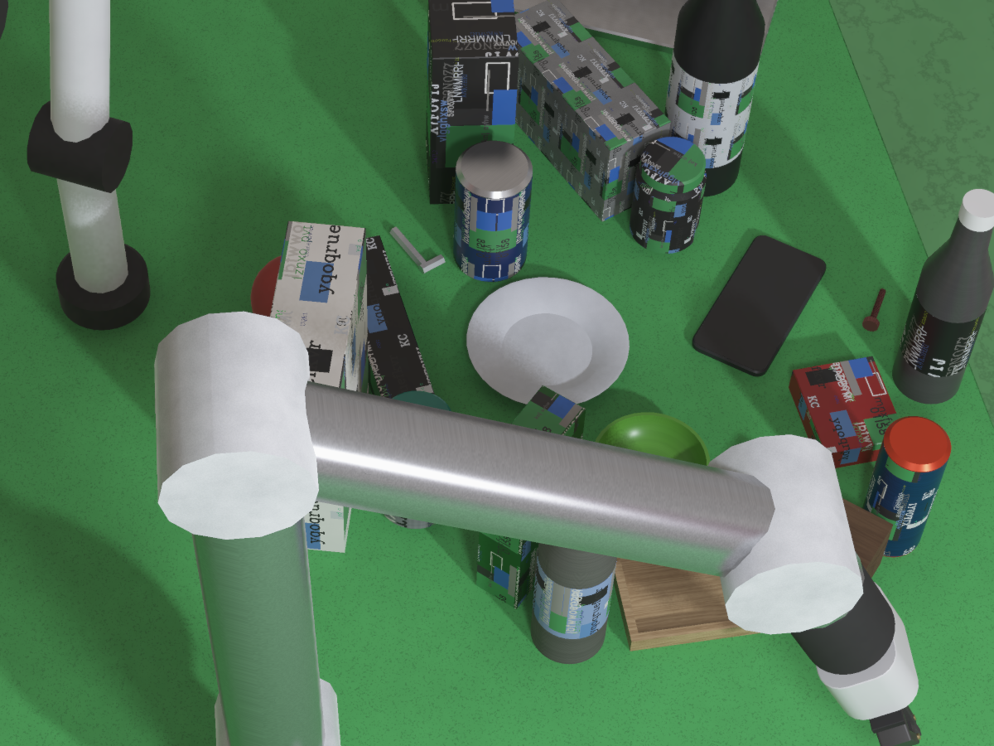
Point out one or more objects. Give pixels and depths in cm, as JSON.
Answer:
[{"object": "can", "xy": [492, 210], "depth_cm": 192.5}, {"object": "box", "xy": [844, 408], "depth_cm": 190.7}]

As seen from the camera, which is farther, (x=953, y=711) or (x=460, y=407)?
(x=460, y=407)

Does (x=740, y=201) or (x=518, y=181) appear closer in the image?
(x=518, y=181)

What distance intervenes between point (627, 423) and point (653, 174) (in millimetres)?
226

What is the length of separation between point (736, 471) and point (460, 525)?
0.669ft

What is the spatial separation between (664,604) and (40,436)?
54.2 centimetres

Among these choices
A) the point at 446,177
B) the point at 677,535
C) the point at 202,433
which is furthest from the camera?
the point at 446,177

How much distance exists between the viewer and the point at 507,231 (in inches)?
76.82

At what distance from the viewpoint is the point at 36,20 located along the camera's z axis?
7.154 ft

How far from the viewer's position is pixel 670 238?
2.011 meters

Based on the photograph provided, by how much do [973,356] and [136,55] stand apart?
4.433 feet

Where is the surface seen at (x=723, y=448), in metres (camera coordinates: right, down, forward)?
(0.192, 0.064, 1.912)

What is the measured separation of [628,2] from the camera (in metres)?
2.207

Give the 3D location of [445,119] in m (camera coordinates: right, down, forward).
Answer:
(-0.045, -0.221, 1.969)

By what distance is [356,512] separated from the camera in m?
1.860

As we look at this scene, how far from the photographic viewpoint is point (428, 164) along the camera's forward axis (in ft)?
6.740

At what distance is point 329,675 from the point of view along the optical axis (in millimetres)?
1769

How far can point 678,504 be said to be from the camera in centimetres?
136.8
